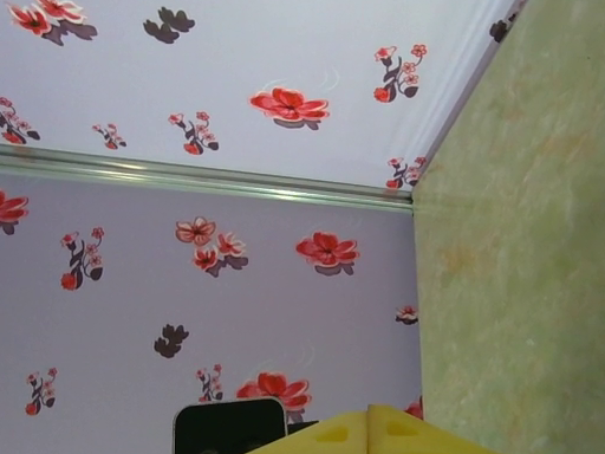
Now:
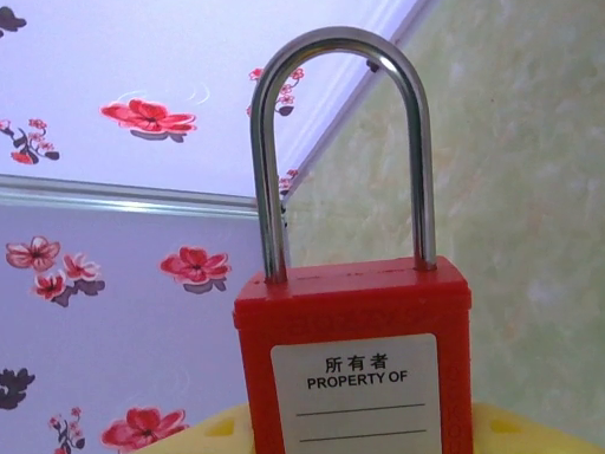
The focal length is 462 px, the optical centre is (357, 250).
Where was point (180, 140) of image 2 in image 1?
[315, 127]
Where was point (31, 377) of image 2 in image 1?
[186, 333]
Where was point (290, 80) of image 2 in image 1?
[413, 58]
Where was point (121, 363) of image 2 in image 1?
[256, 331]
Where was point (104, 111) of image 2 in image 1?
[252, 101]
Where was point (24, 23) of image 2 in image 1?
[193, 23]
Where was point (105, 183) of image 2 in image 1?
[254, 173]
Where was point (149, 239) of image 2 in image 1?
[288, 223]
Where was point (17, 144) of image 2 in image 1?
[188, 136]
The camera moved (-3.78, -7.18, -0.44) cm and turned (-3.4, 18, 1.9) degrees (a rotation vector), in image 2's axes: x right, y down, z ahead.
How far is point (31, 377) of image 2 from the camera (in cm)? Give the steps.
Same point in image 1: (186, 333)
Lens distortion: small
Corrected for the turn = (186, 333) rotated by (3.4, -18, -1.9) degrees = (-2, 327)
Shift in y = 327 − 377 = -50 px
Pixels from centre = 327 − 250 = 77 px
Depth = (focal length × move down − pixels from centre × move ahead) ÷ shift = (462 × (-7.18) − 77 × (-0.44)) ÷ (-50) = (-3317.16 − (-33.88)) ÷ (-50) = -3283.28 ÷ (-50) = 65.7 cm
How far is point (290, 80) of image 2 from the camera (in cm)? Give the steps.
Same point in image 1: (413, 58)
Lens distortion: small
Corrected for the turn = (413, 58) rotated by (3.4, -18, -1.9) degrees = (259, 22)
Shift in y = 22 − 80 = -58 px
Pixels from centre = 22 − 250 = -228 px
Depth = (focal length × move down − pixels from centre × move ahead) ÷ shift = (462 × (-7.18) − (-228) × (-0.44)) ÷ (-58) = (-3317.16 − 100.32) ÷ (-58) = -3417.48 ÷ (-58) = 58.9 cm
